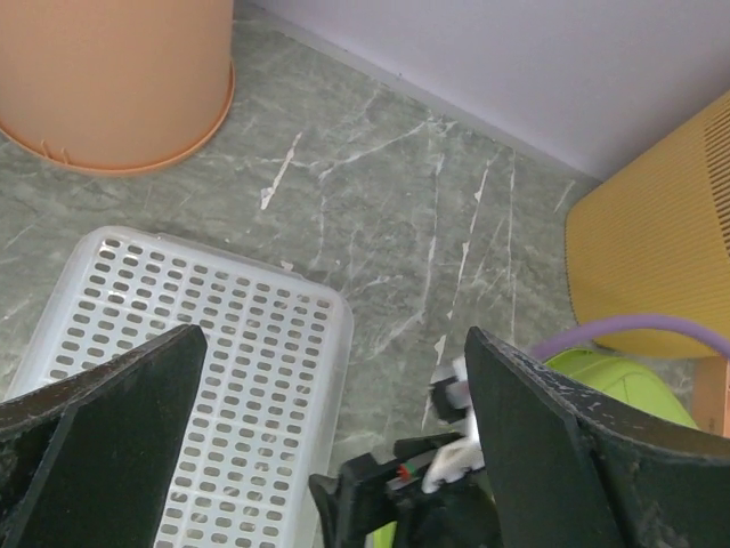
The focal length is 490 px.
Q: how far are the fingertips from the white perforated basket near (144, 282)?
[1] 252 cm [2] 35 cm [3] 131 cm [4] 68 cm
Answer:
[2] 35 cm
